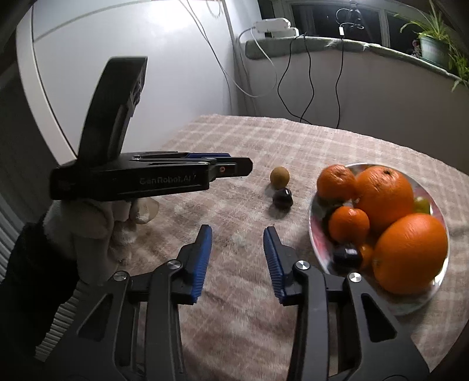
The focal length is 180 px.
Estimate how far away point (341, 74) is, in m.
0.413
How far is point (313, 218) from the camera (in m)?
0.151
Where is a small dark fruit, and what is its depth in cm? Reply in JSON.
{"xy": [282, 199], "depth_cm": 19.9}
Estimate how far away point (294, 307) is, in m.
0.122
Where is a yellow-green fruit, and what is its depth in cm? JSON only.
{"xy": [279, 176], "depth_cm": 22.2}
